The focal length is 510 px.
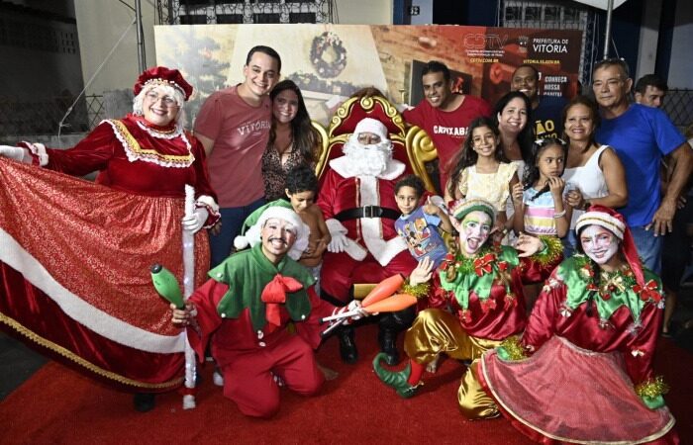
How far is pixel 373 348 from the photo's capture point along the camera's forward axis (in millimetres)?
3660

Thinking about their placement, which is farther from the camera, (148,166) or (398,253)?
(398,253)

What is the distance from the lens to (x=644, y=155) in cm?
324

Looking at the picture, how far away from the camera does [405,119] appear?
418 cm

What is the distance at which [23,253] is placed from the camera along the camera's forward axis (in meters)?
2.43

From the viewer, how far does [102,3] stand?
11039 millimetres

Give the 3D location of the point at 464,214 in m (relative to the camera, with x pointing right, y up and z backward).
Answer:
(0.66, 0.05, -2.80)

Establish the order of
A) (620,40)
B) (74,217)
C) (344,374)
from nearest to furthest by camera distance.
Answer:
(74,217) → (344,374) → (620,40)

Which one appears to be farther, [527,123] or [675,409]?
[527,123]

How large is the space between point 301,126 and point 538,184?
176 centimetres

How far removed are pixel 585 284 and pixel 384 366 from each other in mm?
1459

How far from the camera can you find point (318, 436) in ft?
8.62

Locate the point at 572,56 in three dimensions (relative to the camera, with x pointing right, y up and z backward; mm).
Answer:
(2803, 2055, -6262)

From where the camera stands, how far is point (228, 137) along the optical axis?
11.6 feet

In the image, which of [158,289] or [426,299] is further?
[426,299]

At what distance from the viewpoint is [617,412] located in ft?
7.62

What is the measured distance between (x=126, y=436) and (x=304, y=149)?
7.29 ft

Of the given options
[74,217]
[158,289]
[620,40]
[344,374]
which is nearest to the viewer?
[158,289]

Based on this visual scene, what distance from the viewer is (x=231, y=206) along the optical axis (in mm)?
3570

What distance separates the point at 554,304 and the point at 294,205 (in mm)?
1642

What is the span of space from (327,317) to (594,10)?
1116 centimetres

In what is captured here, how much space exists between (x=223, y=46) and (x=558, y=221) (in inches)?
180

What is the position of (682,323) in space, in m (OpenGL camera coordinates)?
(2.70, -0.82, -4.06)
